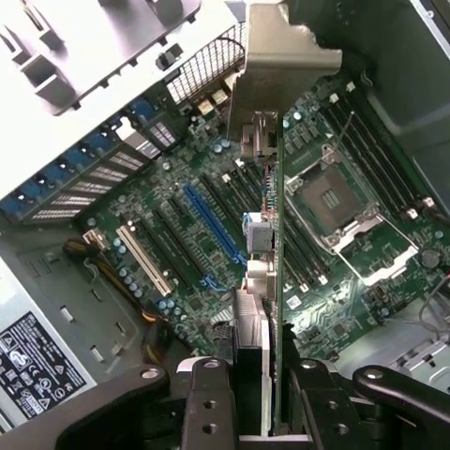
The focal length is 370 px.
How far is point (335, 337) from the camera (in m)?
0.398
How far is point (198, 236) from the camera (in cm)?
39.2
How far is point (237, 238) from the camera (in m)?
0.391
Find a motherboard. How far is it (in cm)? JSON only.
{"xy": [365, 253], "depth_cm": 39.3}
